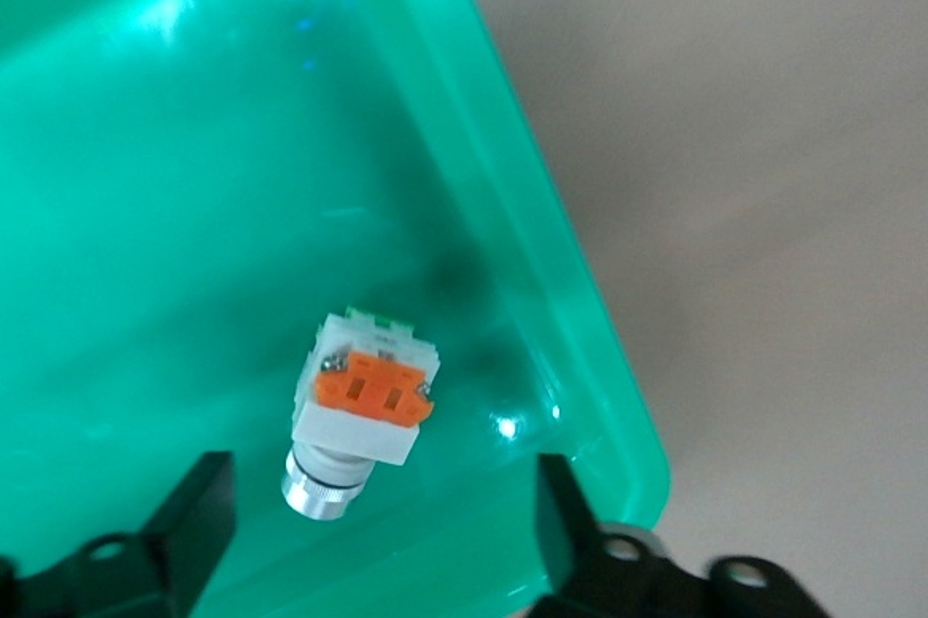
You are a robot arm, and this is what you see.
**In the wrist camera image, does the orange-faced button seen at (366,397) need to be moved right or left to be at the green tray seen at (150,172)?**
left

**Image-space vertical direction of the orange-faced button seen at (366,397) relative to the green tray seen at (150,172): up or down?**
down

**Would the gripper fingertips undershoot the green tray seen at (150,172) given a forward move of 44 mm? Answer yes or no.**
no

